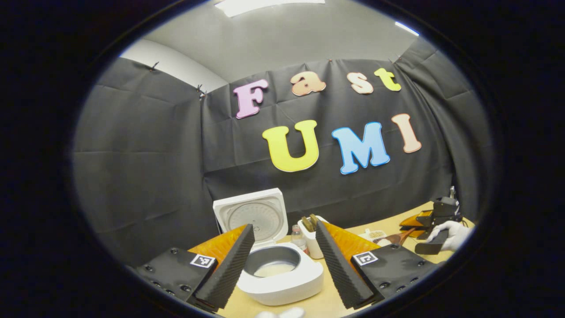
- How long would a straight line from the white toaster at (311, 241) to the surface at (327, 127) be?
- 75.4 centimeters
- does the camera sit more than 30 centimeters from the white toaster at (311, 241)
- yes
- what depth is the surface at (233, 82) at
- 107.5 centimeters
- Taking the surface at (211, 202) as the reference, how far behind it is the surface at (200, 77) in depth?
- 74.7 centimeters
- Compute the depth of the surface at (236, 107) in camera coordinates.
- 103.1 centimeters
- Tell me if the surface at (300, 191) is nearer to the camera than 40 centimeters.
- no
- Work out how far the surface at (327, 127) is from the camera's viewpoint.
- 86.9 centimeters
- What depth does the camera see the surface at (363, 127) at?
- 81.8 centimeters
